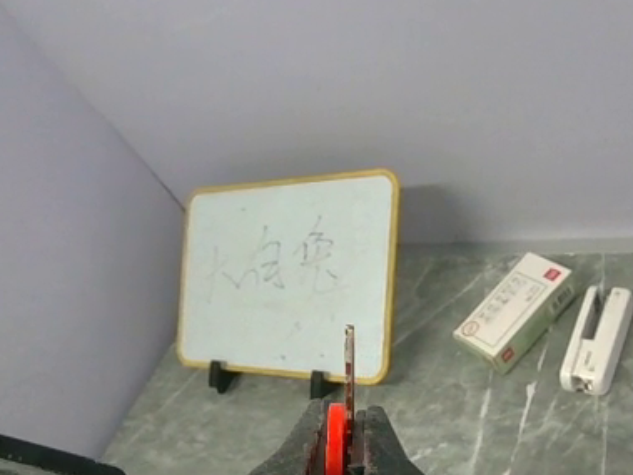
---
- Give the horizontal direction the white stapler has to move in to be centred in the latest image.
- Left.
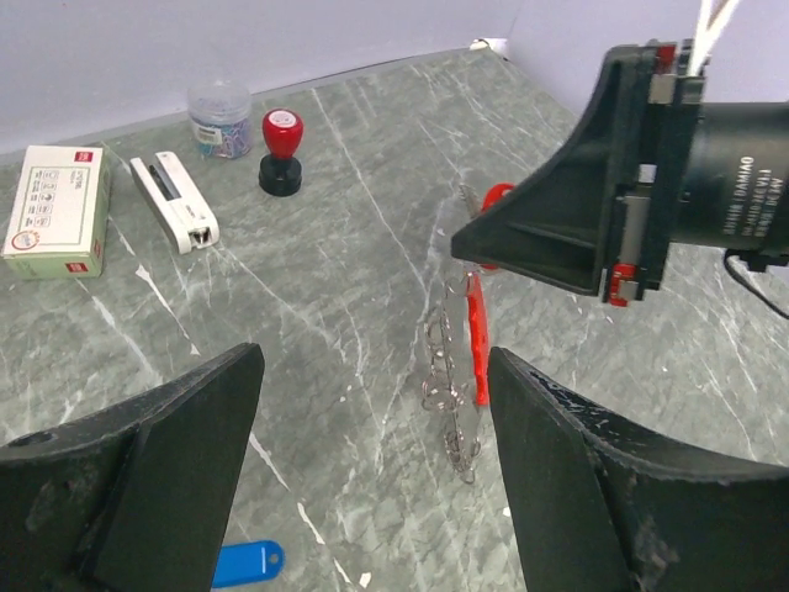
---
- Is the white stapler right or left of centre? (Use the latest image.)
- Left.
